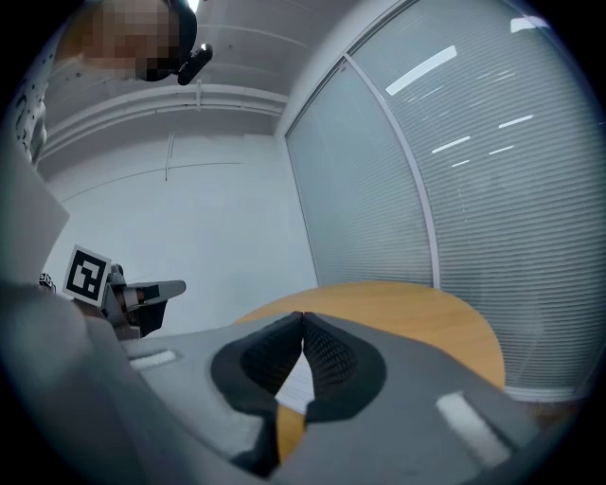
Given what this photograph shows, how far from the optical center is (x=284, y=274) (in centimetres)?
160.0

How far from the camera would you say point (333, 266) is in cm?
124.7

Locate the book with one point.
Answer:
[294,386]

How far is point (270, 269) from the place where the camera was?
5.034 ft

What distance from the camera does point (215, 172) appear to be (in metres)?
1.395

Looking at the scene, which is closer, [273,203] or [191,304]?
[191,304]

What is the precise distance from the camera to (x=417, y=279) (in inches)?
25.73

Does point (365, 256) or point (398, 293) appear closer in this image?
point (398, 293)

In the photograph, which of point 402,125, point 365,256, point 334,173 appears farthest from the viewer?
point 334,173

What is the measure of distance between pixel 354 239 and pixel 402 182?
49.6cm

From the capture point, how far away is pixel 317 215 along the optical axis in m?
1.325

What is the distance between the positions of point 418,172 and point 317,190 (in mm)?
844

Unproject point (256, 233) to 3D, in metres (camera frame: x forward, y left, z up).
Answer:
(1.526, 0.524, 0.093)

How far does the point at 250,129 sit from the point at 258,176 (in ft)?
2.764

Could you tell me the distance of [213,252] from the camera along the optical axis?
4.230 feet

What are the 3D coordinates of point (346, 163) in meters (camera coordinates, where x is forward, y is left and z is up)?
(0.940, -0.308, 0.571)

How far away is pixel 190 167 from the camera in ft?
4.139

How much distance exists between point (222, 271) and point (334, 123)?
5.467 ft
